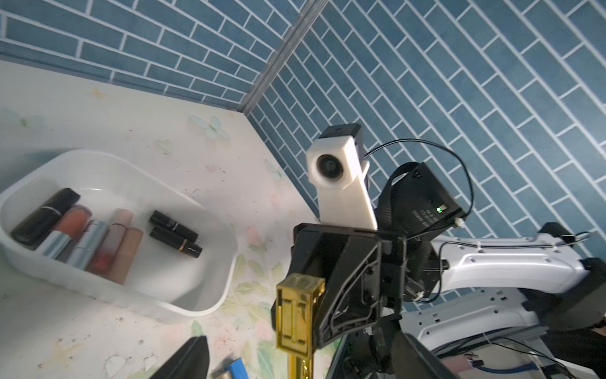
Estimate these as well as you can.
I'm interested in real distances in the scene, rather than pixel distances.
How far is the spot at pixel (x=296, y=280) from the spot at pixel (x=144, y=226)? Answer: 325 mm
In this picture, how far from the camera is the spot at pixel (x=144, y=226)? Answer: 351 mm
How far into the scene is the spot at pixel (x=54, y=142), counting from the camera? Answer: 336 mm
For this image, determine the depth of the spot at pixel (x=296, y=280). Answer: 136 mm
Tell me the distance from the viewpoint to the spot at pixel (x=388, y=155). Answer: 678 mm
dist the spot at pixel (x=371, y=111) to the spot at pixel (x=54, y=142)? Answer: 674 mm
